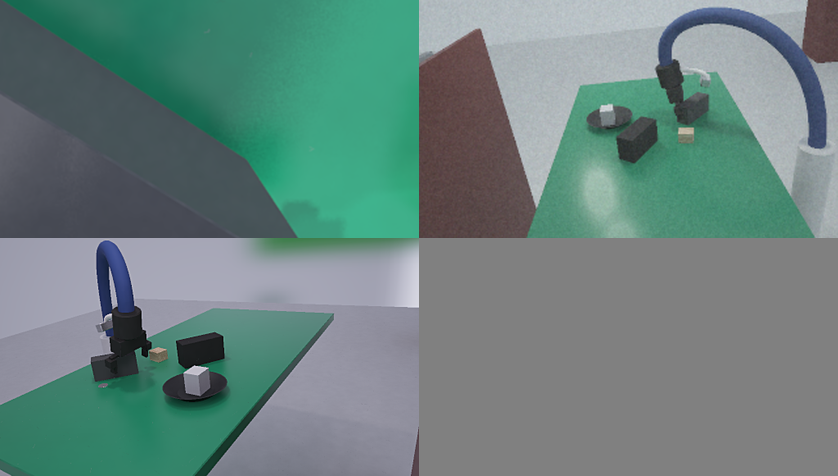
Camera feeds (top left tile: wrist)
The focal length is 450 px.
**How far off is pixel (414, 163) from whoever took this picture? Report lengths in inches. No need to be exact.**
6

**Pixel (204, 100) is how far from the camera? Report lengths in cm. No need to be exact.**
13

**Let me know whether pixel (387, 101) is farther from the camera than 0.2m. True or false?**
false

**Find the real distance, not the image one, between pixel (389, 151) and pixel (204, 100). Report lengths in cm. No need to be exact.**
6

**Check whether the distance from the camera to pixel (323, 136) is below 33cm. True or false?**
true

